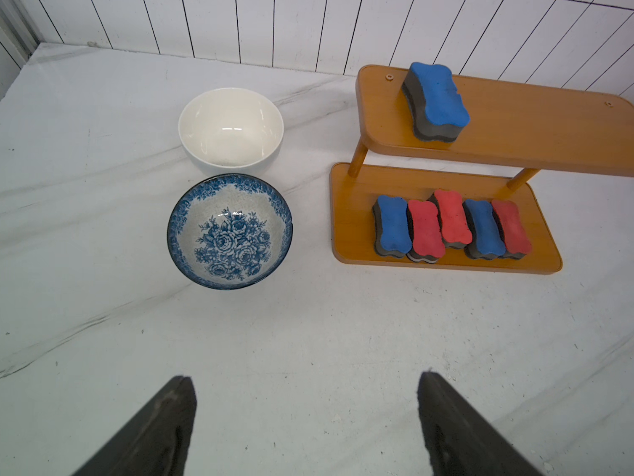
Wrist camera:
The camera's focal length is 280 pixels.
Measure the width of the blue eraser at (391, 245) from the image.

Around 3.7 centimetres.

